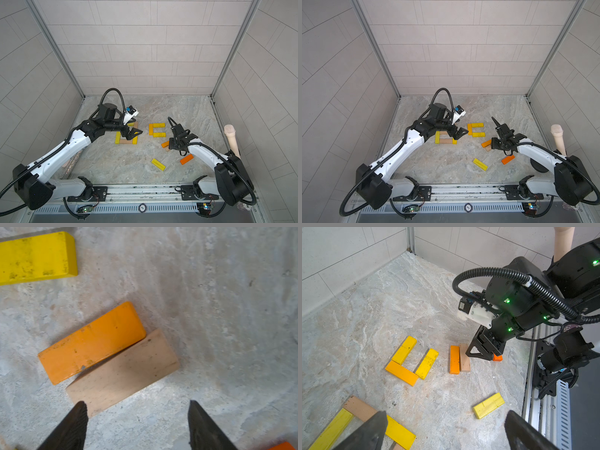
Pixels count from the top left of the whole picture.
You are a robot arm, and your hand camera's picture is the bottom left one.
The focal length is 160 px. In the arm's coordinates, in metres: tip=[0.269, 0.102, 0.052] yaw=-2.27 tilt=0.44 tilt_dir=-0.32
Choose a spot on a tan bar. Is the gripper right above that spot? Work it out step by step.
Tan bar: pixel (123, 372)
Where the gripper would land: (142, 384)
Offset right in the picture ≈ -0.015 m
Offset up in the picture ≈ 0.008 m
Picture right, in the arm's axes = (cos(yaw), sin(yaw)) = (cos(-2.27), sin(-2.27)) = (-0.644, -0.765)
Picture up, in the arm's axes = (-sin(yaw), cos(yaw)) = (0.765, -0.644)
Move = offset right × picture right + offset up × picture up = -0.015 × (-0.644, -0.765) + 0.008 × (0.765, -0.644) = (0.016, 0.006) m
New position = tip + move = (0.269, 0.102) + (0.016, 0.006) = (0.285, 0.108) m
Distance to move = √(0.016² + 0.006²) = 0.017 m
Lined up (within 0.02 m)? 0.017 < 0.02, so yes
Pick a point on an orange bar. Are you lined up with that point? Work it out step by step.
Orange bar: pixel (91, 342)
Where the gripper would land: (142, 384)
Offset right in the picture ≈ -0.040 m
Offset up in the picture ≈ 0.029 m
Picture right, in the arm's axes = (cos(yaw), sin(yaw)) = (cos(-2.27), sin(-2.27)) = (-0.644, -0.765)
Picture up, in the arm's axes = (-sin(yaw), cos(yaw)) = (0.765, -0.644)
Move = offset right × picture right + offset up × picture up = -0.040 × (-0.644, -0.765) + 0.029 × (0.765, -0.644) = (0.048, 0.012) m
New position = tip + move = (0.269, 0.102) + (0.048, 0.012) = (0.317, 0.114) m
Distance to move = √(0.048² + 0.012²) = 0.049 m
Lined up (within 0.02 m)? 0.049 ≥ 0.02, so no
